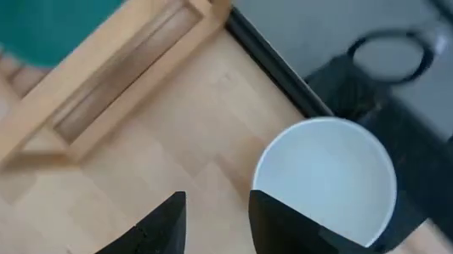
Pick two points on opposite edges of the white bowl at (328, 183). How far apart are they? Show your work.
Actual size: about 14.2 cm
Edges: (273, 140), (395, 203)
Size in the image = sqrt((395 - 273)^2 + (203 - 140)^2) = 137 px
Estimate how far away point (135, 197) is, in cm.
34.3
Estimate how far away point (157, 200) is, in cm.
34.4
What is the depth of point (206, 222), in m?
0.347
